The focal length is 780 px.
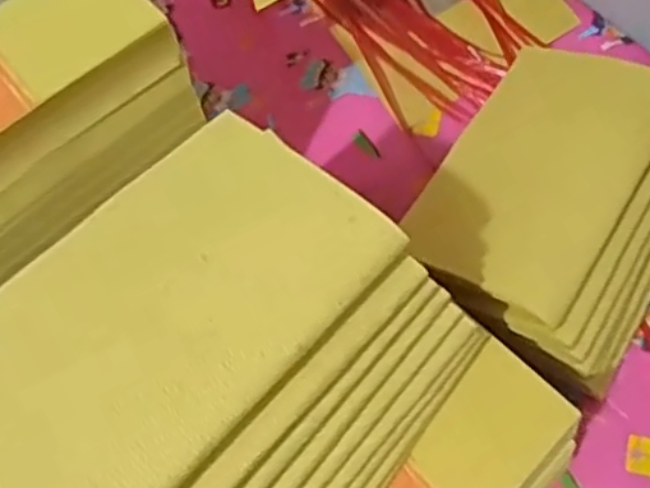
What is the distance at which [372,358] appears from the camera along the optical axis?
33.3cm

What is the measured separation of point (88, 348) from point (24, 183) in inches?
4.54

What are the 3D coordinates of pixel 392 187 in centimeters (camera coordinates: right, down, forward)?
(4.8, -4.0, 54.3)

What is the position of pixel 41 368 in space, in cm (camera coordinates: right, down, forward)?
(-10.2, 4.4, 33.3)

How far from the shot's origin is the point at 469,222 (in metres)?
0.42

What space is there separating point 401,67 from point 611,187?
0.22 metres

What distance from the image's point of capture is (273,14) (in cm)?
59.2

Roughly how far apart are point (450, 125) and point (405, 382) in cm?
24.2

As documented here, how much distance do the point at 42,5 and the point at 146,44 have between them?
52mm

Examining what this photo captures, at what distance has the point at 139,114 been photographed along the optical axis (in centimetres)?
42.0

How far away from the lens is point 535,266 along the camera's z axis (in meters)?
0.39

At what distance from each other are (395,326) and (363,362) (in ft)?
0.06

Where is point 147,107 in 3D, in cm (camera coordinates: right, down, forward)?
(-8.7, -7.1, 42.0)

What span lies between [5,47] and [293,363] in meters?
0.21

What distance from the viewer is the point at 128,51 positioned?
15.31 inches

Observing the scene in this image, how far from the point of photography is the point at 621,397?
468mm

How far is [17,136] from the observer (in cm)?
38.8

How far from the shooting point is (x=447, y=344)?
0.36 metres
